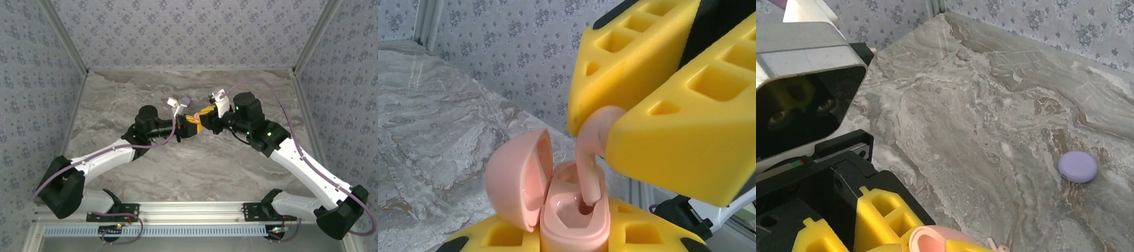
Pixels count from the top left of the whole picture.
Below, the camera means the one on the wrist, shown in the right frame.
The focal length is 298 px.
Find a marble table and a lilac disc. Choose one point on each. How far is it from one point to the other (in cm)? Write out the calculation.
Marble table: at (995, 104), depth ~ 54.8 cm
Lilac disc: at (1077, 167), depth ~ 41.2 cm
Difference across the image ~ 13.2 cm
Depth difference = 54.8 - 41.2 = 13.6 cm
Distance = sqrt(difference across the image**2 + depth difference**2) = sqrt(13.2**2 + 13.6**2) = 19.0 cm
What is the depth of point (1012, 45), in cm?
65.2
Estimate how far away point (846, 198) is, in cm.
13.5
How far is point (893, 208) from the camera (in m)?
0.14
